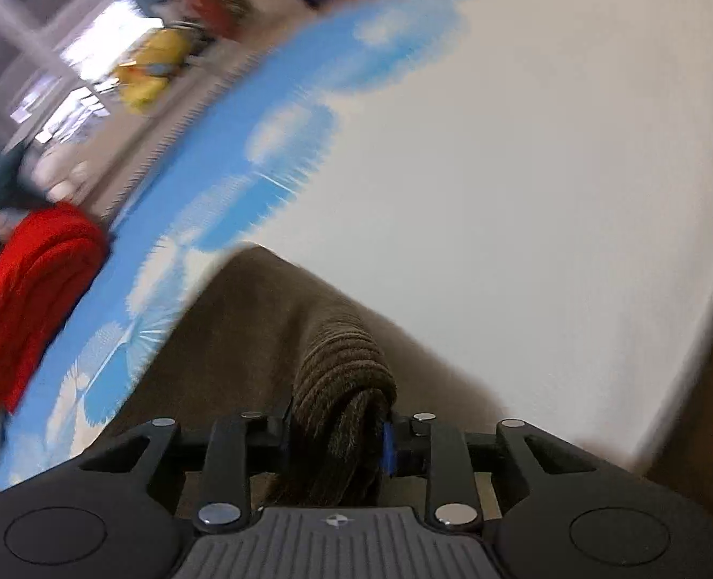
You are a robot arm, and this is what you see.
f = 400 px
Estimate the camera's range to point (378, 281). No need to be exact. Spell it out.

two hundred seventy-seven millimetres

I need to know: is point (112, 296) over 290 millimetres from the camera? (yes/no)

yes

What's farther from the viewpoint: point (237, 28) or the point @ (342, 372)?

point (237, 28)

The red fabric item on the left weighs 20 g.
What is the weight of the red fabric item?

20 g

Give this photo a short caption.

Gripper grasping a brown cloth

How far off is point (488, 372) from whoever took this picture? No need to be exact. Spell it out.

one hundred ninety-three millimetres

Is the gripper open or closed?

Closed, pinching some fabric

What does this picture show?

A black gripper pinches a brown cloth over a white surface with a blue and white patterned border, with a red fabric item off to the left.

